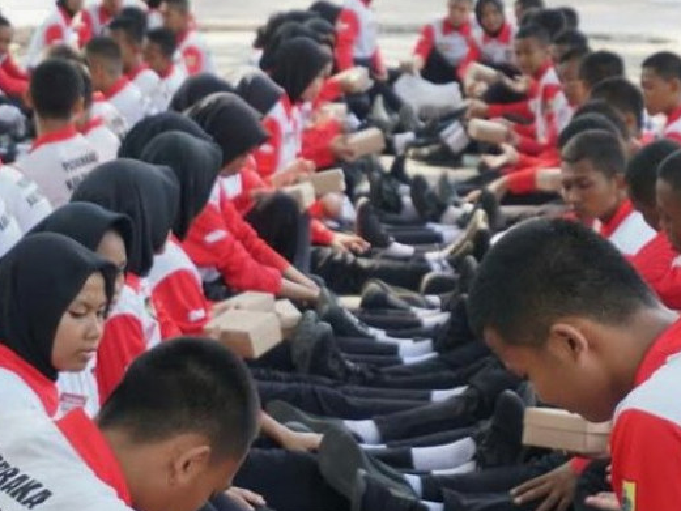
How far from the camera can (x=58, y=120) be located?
295 inches

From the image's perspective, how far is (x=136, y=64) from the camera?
1127cm

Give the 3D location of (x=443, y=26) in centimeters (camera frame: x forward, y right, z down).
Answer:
(1450, 84, -185)

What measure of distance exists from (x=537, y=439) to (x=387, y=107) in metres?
9.00

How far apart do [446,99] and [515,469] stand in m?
9.03

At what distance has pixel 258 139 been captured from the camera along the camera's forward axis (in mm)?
7001

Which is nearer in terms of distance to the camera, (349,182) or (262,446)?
(262,446)

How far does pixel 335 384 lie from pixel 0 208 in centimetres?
129

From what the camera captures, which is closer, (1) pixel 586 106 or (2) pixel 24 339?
(2) pixel 24 339

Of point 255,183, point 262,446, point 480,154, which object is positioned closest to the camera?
point 262,446

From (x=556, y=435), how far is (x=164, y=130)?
242cm

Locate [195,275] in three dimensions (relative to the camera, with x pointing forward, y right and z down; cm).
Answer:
(561, -46, 6)

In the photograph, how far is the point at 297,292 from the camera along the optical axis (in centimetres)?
682

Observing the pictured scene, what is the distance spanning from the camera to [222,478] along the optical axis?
300 centimetres

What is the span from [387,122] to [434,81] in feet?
6.53

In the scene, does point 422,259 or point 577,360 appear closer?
point 577,360

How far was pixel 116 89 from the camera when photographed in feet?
32.6

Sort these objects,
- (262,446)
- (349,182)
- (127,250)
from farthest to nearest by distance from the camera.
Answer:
(349,182) > (262,446) > (127,250)

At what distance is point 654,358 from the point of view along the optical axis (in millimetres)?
2739

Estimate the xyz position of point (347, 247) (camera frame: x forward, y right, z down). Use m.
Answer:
(8.06, 0.03, -0.04)

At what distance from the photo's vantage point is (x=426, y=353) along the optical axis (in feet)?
21.5

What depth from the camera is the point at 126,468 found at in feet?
9.47

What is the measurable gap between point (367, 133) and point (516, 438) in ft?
14.7
